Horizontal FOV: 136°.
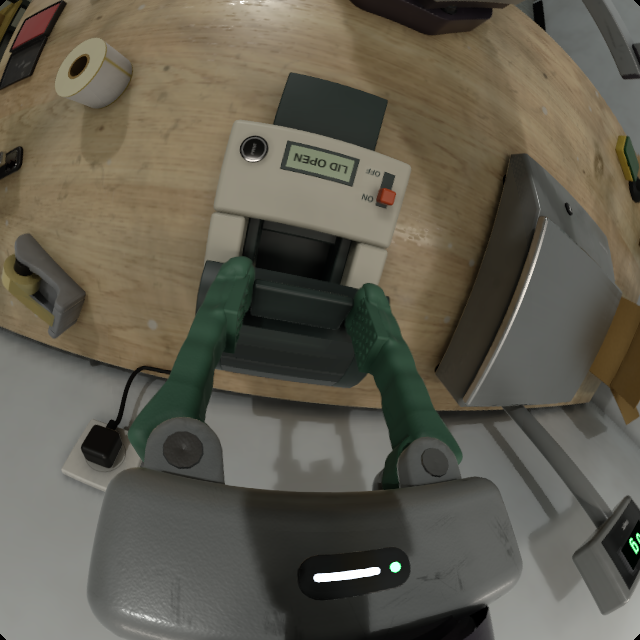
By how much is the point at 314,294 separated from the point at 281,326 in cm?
3.2

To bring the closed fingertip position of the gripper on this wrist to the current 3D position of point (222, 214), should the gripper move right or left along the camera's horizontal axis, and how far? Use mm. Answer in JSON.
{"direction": "left", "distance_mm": 67}

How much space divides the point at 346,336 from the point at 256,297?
58 millimetres

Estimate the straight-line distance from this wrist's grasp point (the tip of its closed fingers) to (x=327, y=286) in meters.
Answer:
0.024

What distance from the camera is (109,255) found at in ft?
0.816

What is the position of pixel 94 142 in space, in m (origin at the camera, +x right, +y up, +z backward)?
(-0.265, 0.208, -0.188)

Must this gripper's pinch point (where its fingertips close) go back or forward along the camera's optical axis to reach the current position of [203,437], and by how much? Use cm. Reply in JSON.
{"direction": "back", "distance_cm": 8.2}

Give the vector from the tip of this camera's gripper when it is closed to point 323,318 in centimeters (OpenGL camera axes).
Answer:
(1.0, -1.1, -0.7)

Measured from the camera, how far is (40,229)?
21.0cm

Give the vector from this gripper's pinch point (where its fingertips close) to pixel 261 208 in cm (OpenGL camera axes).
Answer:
(-3.6, 7.4, -5.7)

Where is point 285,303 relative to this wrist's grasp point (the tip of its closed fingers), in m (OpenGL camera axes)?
(-0.008, -0.004, 0.004)

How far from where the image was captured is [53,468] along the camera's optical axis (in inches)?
5.93

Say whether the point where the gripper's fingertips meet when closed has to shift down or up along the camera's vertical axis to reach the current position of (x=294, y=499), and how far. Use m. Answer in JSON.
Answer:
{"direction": "down", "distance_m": 0.042}

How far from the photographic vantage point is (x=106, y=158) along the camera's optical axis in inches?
7.92

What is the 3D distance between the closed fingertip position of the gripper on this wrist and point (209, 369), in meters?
0.070

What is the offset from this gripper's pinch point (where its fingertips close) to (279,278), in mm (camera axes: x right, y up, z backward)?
(-14, 11, -13)

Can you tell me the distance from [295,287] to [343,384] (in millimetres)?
93

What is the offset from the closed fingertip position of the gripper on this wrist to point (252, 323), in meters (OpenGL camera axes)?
(-0.028, -0.014, -0.010)

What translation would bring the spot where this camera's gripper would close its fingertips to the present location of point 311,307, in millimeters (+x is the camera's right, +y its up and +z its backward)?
(4, -6, 2)

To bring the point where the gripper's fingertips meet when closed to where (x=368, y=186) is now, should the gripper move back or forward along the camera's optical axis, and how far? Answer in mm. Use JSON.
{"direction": "forward", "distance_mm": 59}
